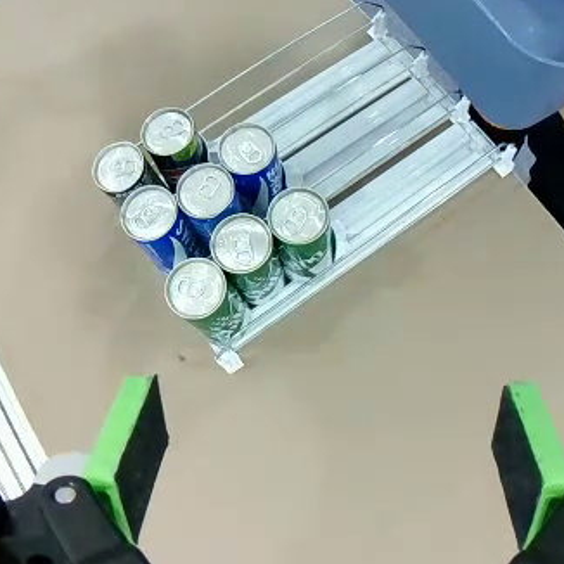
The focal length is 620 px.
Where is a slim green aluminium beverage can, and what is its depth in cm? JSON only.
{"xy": [298, 218], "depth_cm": 51.7}
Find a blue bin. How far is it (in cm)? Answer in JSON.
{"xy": [506, 2], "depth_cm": 50.5}
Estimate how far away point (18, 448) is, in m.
0.72
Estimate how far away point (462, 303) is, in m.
0.63
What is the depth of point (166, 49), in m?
0.76
